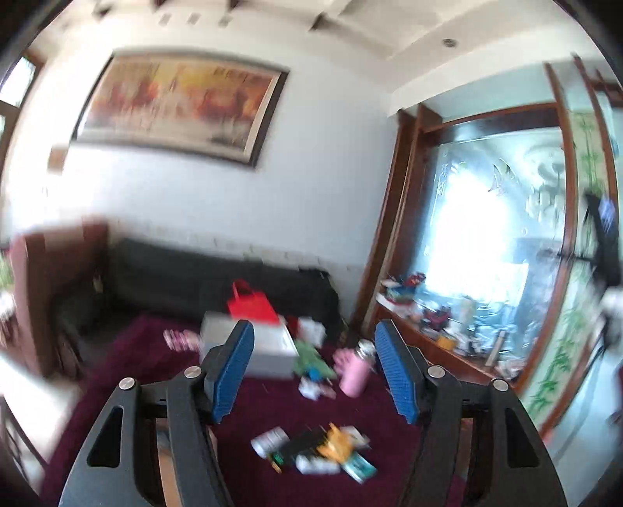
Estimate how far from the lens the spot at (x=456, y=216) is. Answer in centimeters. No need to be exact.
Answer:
142
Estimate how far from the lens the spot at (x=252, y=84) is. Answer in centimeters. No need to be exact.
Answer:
153
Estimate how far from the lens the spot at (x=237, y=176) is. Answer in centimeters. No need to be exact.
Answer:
167
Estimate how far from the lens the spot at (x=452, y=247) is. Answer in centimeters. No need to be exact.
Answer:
141
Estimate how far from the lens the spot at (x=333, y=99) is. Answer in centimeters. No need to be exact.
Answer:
174
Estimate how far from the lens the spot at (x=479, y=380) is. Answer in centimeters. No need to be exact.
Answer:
80
